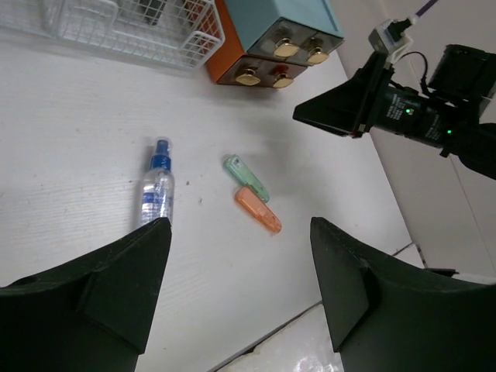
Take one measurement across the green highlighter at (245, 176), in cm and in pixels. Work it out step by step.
Real size ~ 8.5 cm
Edges: (228, 158), (268, 201)
Apparent size = sqrt((268 - 228)**2 + (201 - 158)**2) = 59 px
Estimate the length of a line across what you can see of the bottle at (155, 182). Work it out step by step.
Real size ~ 3.2 cm
Edges: (142, 181), (173, 184)
Apparent size = sqrt((173 - 142)**2 + (184 - 181)**2) = 31 px
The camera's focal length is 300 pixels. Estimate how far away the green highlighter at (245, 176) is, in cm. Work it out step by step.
Distance from the camera = focal length * real size / apparent size = 300 * 8.5 / 59 = 43.2 cm
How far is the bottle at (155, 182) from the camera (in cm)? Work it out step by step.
Distance from the camera = focal length * real size / apparent size = 300 * 3.2 / 31 = 31.0 cm
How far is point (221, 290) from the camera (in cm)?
35.8
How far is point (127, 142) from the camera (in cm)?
34.3
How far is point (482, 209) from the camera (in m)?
0.63
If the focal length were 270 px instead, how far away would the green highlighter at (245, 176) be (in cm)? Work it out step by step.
Distance from the camera = focal length * real size / apparent size = 270 * 8.5 / 59 = 38.9 cm
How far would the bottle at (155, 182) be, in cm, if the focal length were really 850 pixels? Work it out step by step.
Distance from the camera = focal length * real size / apparent size = 850 * 3.2 / 31 = 87.7 cm
